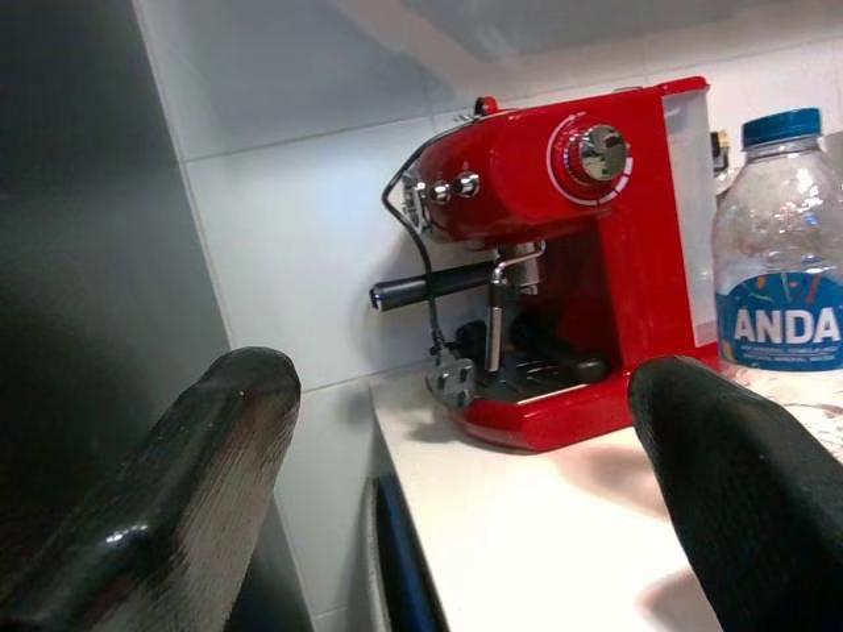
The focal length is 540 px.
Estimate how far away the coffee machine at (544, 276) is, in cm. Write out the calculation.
True span ≈ 26.9 cm
Edges: (532, 107), (557, 447)
Apparent span = sqrt((557 - 532)^2 + (447 - 107)^2) = 341 px
Depth = focal length * true span / apparent span = 540 * 26.9 / 341 = 42.6 cm
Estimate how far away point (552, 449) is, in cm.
44.3
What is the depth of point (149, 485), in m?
0.06
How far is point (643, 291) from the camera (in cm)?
44.8
